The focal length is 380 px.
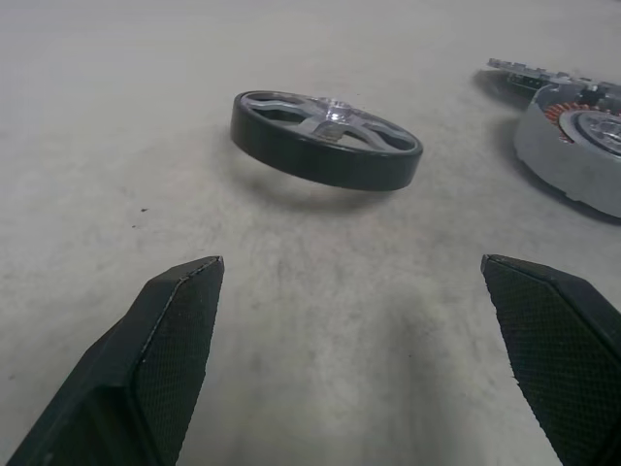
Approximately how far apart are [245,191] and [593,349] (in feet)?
0.414

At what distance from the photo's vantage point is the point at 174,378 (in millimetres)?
69

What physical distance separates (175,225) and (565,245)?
16.5 cm

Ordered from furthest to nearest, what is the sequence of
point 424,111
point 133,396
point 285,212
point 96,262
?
point 424,111
point 285,212
point 96,262
point 133,396

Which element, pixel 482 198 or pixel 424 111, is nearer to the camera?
pixel 482 198

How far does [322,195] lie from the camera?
161 millimetres

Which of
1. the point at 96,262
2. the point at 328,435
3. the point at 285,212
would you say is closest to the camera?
the point at 328,435

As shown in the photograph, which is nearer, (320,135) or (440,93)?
(320,135)

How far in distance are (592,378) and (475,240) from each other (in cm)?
10.4

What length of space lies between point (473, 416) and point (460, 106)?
20.7 cm

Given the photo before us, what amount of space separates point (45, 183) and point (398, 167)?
0.134m

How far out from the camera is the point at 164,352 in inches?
2.58

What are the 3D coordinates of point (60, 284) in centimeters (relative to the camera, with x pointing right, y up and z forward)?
(-7.7, -1.6, 11.5)

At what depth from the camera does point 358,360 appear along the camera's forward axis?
110 mm

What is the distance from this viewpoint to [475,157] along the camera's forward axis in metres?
0.210

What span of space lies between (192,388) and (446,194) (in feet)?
0.475

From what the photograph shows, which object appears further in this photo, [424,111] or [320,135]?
[424,111]

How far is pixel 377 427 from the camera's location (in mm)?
98

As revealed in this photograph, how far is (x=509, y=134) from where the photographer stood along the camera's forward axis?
0.233 meters

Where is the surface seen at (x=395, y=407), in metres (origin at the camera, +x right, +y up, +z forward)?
(0.022, -0.047, 0.102)

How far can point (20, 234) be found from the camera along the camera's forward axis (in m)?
0.127

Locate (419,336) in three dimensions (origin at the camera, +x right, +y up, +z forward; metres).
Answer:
(0.034, -0.032, 0.120)

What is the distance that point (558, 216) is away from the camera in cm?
18.1
